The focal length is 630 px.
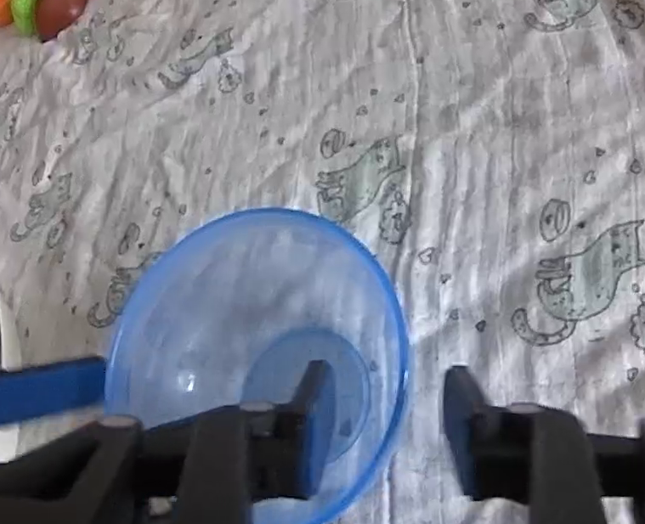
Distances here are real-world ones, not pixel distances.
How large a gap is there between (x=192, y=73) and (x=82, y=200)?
8.8cm

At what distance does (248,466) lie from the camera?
84 millimetres

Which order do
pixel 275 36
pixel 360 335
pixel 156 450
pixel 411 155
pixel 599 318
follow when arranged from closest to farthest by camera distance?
1. pixel 156 450
2. pixel 599 318
3. pixel 360 335
4. pixel 411 155
5. pixel 275 36

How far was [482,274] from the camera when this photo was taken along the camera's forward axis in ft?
0.688

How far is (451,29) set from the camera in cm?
26.1

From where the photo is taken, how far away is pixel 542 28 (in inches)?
9.46

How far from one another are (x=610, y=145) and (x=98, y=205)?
242 mm

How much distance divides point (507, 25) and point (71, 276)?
0.773 ft

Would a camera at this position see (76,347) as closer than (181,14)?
Yes

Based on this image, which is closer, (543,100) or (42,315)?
(543,100)

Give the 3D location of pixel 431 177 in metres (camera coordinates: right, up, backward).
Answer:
(0.041, 0.032, -0.233)

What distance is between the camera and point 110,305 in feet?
0.907

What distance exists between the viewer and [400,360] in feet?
0.517

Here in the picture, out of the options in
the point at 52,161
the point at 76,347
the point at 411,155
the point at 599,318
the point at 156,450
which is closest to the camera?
the point at 156,450

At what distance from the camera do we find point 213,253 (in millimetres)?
193

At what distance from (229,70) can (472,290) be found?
6.94 inches

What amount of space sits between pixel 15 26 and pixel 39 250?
0.254 meters

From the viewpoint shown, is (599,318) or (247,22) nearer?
(599,318)

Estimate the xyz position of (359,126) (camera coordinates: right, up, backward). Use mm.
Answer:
(15, 57, -259)

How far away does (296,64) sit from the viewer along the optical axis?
292 millimetres

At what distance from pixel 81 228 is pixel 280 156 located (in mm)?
115

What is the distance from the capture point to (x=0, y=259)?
0.333 metres

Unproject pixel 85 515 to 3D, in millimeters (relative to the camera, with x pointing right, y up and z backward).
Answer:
(-28, -29, -65)
